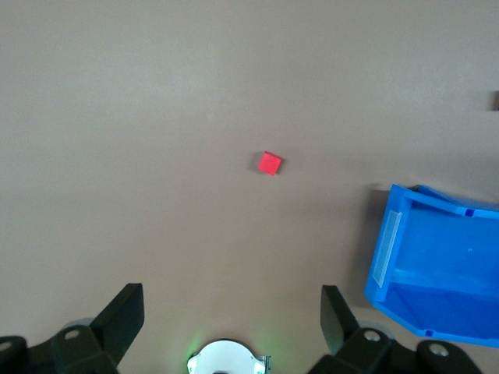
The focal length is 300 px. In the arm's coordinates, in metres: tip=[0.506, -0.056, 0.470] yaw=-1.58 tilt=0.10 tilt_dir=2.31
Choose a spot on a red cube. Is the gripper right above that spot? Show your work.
Red cube: pixel (270, 161)
Going straight down, the gripper lands at: (263, 184)
Offset right in the picture ~ 0.017 m
Offset up in the picture ~ 0.049 m
Picture right, in the arm's axes = (cos(yaw), sin(yaw)) = (cos(-1.58), sin(-1.58)) = (-0.009, -1.000)
Picture up, in the arm's axes = (-sin(yaw), cos(yaw)) = (1.000, -0.009)
Move = offset right * picture right + offset up * picture up = 0.017 * (-0.009, -1.000) + 0.049 * (1.000, -0.009) = (0.049, -0.017) m
New position = tip + move = (0.506, -0.056) + (0.049, -0.017) = (0.555, -0.073) m
Length of the move = sqrt(0.049**2 + (-0.017)**2) = 0.052 m
Lined up (within 0.02 m)? 0.052 >= 0.02, so no
